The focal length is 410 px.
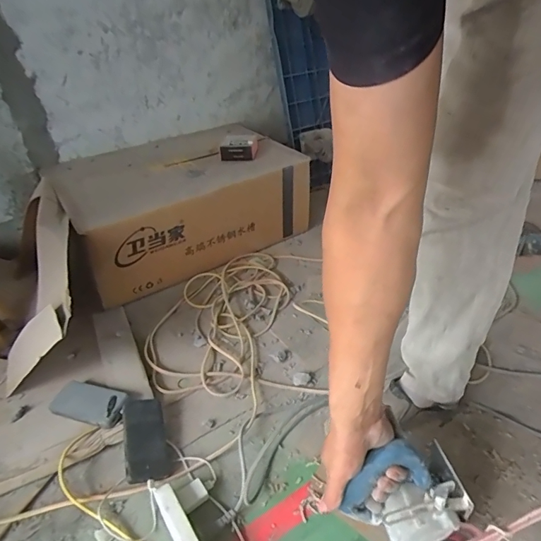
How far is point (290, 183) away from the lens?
1.304 meters

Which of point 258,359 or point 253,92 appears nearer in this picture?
point 258,359

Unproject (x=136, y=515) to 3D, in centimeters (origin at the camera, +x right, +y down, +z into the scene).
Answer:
(-22.7, 41.7, 69.6)

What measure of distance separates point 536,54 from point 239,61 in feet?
4.405

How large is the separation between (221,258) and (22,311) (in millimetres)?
611

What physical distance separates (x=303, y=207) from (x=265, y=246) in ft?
0.597

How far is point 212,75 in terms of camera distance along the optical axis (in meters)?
1.584

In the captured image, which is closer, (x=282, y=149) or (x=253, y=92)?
(x=282, y=149)

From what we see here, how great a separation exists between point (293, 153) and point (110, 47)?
75.4 cm

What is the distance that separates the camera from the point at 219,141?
148.1cm

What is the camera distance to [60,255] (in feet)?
3.098

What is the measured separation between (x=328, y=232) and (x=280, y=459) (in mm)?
511

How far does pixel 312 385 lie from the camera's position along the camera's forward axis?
88.3cm

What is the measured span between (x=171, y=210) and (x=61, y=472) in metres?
0.648

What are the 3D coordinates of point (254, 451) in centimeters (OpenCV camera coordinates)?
(-3.0, 34.5, 78.0)

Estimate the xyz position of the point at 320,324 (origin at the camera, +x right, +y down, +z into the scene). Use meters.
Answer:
(0.126, 0.137, 1.041)

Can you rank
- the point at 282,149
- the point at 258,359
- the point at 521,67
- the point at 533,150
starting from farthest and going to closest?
1. the point at 282,149
2. the point at 258,359
3. the point at 533,150
4. the point at 521,67

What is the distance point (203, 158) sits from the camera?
1359 mm

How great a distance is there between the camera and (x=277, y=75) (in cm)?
167.4

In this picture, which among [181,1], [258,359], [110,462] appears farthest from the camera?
[181,1]

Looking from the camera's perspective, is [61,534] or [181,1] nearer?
[61,534]

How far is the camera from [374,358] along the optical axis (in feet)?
1.553

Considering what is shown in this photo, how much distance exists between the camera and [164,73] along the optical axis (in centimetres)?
150.9
